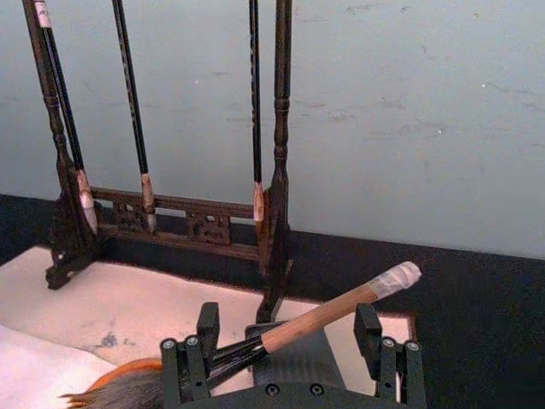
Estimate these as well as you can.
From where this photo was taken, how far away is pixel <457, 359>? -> 29cm
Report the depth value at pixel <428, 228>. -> 46cm
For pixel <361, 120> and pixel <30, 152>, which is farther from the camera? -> pixel <30, 152>
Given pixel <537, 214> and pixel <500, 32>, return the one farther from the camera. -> pixel <537, 214>
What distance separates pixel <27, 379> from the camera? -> 28cm
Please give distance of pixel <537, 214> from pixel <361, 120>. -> 24cm
